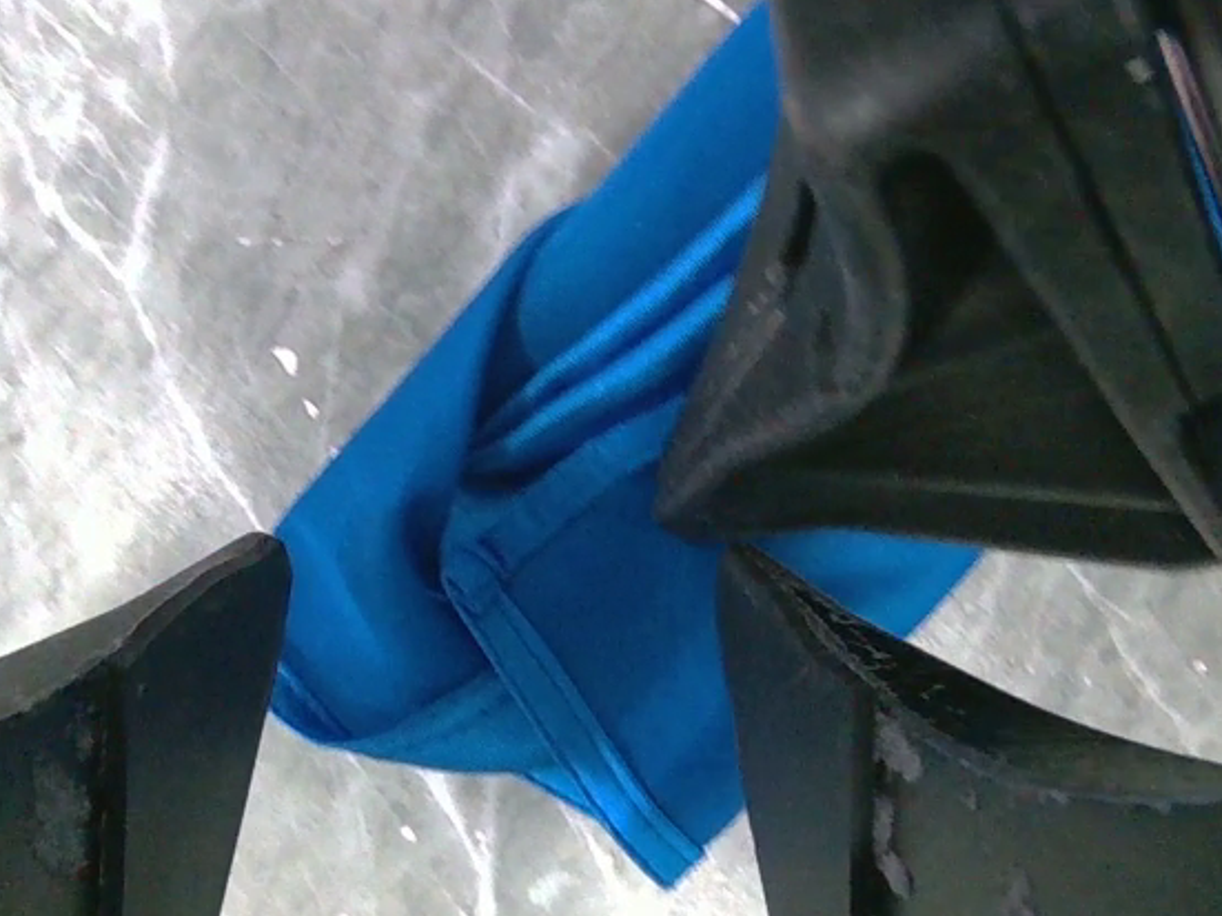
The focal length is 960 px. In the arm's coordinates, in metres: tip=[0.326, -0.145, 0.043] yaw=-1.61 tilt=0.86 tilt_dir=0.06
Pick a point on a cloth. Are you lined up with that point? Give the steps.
Cloth: pixel (502, 648)
Going straight down, the gripper lands at: (508, 546)
Error right in the picture ≈ 0.000 m
Error up in the picture ≈ -0.016 m
Picture right, in the arm's axes = (cos(yaw), sin(yaw)) = (cos(-1.61), sin(-1.61)) = (-0.039, -0.999)
Picture up, in the arm's axes = (-sin(yaw), cos(yaw)) = (0.999, -0.039)
Move = error right × picture right + error up × picture up = 0.000 × (-0.039, -0.999) + (-0.016) × (0.999, -0.039) = (-0.016, 0.001) m
Target = tip + move = (0.326, -0.145) + (-0.016, 0.001) = (0.310, -0.144) m
Distance to move = √((-0.016)² + 0.001²) = 0.016 m
Lined up (within 0.02 m)? 0.016 < 0.02, so yes
